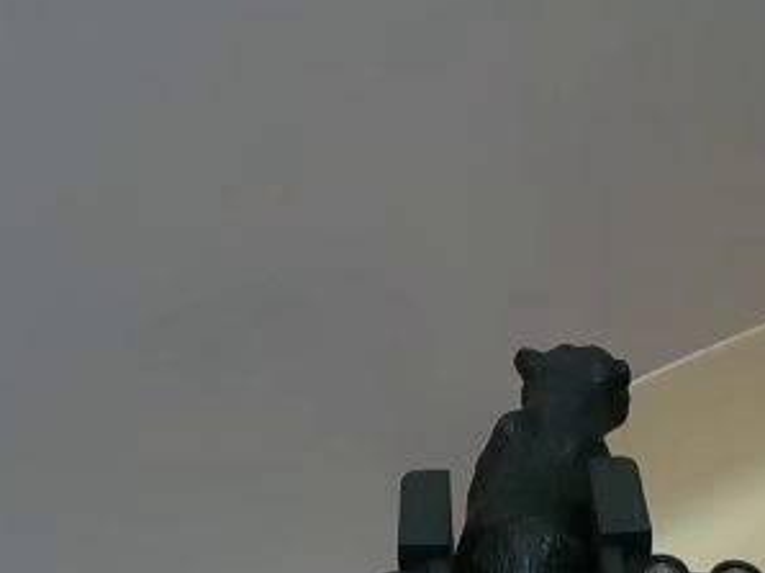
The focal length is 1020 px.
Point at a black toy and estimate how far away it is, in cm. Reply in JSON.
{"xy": [542, 525], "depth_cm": 16.3}
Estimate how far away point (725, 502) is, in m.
0.424
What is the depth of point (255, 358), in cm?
31.0
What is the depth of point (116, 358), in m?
0.288
